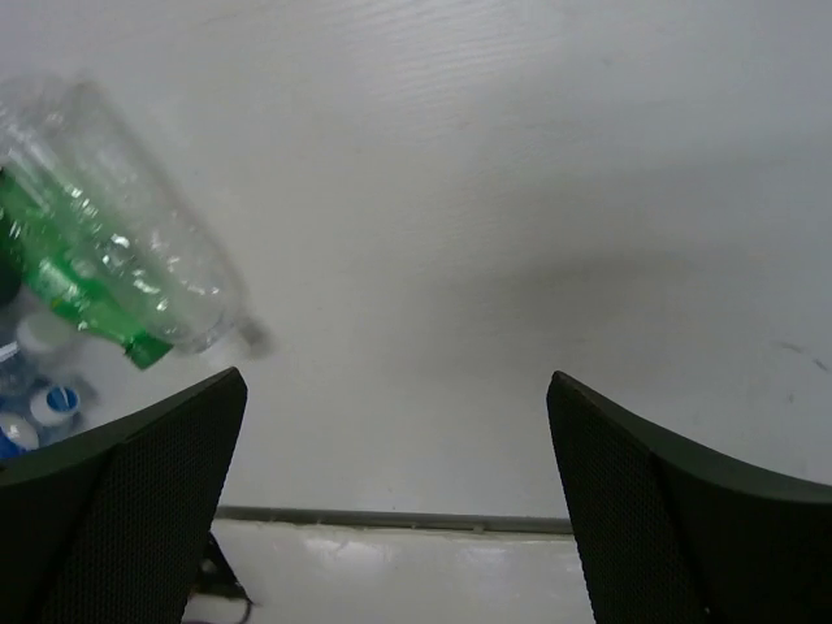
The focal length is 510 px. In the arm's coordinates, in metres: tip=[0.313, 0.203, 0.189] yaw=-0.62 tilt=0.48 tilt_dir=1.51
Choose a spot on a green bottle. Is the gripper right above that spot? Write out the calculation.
Green bottle: pixel (35, 250)
Where the gripper would land: (486, 215)
Offset right in the picture: about -0.295 m
Offset up in the picture: about -0.034 m
Picture right, in the arm's axes = (cos(yaw), sin(yaw)) = (cos(-0.62), sin(-0.62)) = (0.814, -0.581)
Picture up, in the arm's axes = (-sin(yaw), cos(yaw)) = (0.581, 0.814)
Move = offset right * picture right + offset up * picture up = -0.295 * (0.814, -0.581) + (-0.034) * (0.581, 0.814) = (-0.260, 0.144) m
New position = tip + move = (0.313, 0.203) + (-0.260, 0.144) = (0.053, 0.347) m
Length of the move = sqrt((-0.260)^2 + 0.144^2) = 0.297 m
Lined up (within 0.02 m)? 0.297 >= 0.02, so no
